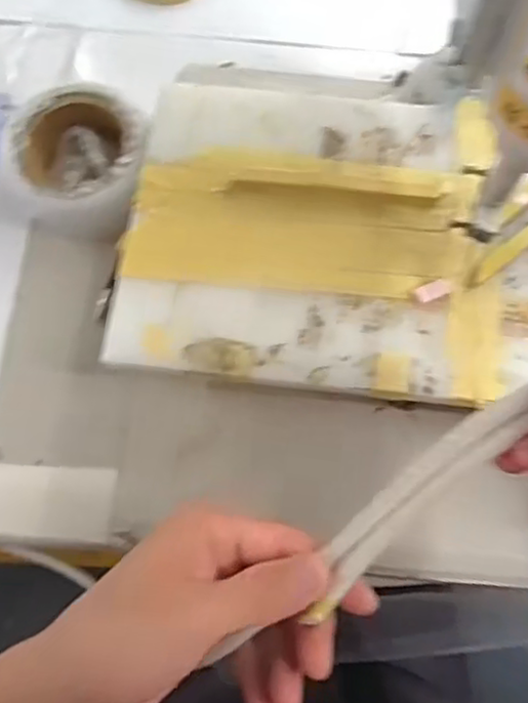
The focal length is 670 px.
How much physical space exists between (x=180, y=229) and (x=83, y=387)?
0.126 meters

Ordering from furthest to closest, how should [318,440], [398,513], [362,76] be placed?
1. [362,76]
2. [318,440]
3. [398,513]

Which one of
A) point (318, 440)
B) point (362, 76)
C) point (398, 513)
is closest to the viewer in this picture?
point (398, 513)

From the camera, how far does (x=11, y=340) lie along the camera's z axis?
46.9 cm

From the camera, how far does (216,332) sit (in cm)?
40.4

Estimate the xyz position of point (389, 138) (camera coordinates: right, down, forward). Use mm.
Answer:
(83, -143, 427)

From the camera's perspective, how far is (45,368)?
462 millimetres

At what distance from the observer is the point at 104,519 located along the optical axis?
1.439ft

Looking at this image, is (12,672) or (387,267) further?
(387,267)

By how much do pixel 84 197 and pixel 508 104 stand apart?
28.5 centimetres

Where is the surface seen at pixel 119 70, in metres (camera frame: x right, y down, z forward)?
(-0.114, -0.224, 0.512)

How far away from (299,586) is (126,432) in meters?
0.197

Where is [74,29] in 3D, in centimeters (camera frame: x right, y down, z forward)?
(-15.2, -26.1, 52.0)

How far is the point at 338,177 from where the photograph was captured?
42.4 cm

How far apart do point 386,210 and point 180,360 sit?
0.158m

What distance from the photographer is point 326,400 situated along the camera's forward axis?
1.451 feet

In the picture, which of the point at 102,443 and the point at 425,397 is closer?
the point at 425,397

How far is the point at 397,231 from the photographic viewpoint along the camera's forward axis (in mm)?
413

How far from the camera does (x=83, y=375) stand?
0.460m

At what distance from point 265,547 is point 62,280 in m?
0.262

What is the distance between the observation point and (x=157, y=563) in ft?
0.988

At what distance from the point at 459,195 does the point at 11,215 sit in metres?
0.317

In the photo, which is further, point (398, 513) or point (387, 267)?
point (387, 267)
